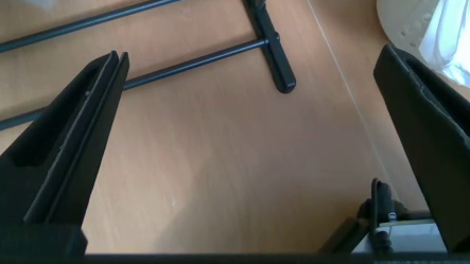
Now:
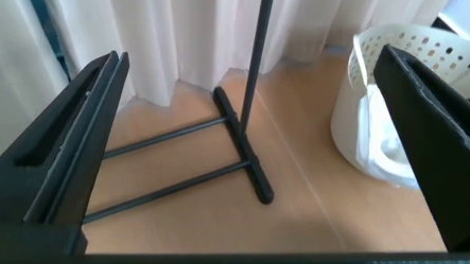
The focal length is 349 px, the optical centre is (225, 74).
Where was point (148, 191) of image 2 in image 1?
[136, 73]
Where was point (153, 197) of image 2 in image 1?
[142, 81]
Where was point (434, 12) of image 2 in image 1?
out of view
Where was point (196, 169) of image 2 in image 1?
[198, 46]
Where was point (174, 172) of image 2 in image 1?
[169, 49]
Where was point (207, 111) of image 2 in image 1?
out of view
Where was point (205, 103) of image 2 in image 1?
out of view
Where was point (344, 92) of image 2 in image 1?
out of view
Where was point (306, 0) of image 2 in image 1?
out of view
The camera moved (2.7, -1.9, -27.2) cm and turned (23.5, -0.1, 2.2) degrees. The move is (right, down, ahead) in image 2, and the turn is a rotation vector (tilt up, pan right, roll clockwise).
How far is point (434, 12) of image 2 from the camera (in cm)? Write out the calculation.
Same point in image 1: out of view, so can't triangulate
Depth by eye ≈ 137.0 cm
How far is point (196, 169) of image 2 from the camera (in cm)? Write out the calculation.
Same point in image 1: (198, 46)
Lens distortion: small
With the camera's turn undone = (198, 46) rotated by (-23.5, 0.1, -2.2) degrees = (199, 195)
Parallax in y = 195 - 169 = 26 px
Pixels from centre = 195 - 74 = 121 px
Depth = (focal length · move down - pixels from centre · move ahead) / parallax = (349 · (-1.9) - 121 · (-27.2)) / 26 = (-663.1 - (-3291.2)) / 26 = 2628.1 / 26 = 101.1 cm
